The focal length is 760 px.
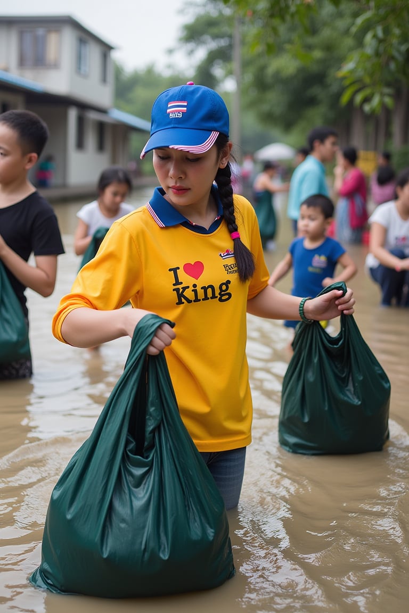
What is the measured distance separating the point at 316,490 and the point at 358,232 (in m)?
10.8

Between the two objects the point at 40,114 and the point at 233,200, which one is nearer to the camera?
the point at 233,200

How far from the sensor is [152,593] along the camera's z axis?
2361 mm

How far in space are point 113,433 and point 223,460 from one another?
2.00ft

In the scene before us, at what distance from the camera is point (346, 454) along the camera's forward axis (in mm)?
3916

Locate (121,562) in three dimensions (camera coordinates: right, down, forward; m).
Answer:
(-0.25, 0.76, 2.25)

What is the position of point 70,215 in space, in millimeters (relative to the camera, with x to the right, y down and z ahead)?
(-3236, -2207, 18266)

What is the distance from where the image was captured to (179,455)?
92.3 inches

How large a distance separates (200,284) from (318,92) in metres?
24.9

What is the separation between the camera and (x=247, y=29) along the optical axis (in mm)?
30094

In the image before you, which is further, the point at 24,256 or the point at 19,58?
the point at 19,58

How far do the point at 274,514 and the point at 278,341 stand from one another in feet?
10.8

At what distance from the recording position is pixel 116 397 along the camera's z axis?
2.35 m

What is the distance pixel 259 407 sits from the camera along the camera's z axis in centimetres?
474

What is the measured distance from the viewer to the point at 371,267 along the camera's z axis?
320 inches

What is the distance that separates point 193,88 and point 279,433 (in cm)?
216

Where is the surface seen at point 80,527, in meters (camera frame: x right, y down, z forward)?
(-0.37, 0.67, 2.28)

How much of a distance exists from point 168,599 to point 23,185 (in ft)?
9.84

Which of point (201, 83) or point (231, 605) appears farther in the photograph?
point (201, 83)

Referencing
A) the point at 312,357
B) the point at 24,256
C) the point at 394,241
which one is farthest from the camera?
the point at 394,241

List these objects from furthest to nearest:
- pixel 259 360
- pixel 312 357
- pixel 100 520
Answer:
pixel 259 360 → pixel 312 357 → pixel 100 520

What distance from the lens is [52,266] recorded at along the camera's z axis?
15.1 feet

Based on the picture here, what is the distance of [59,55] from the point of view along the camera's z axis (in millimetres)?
28672
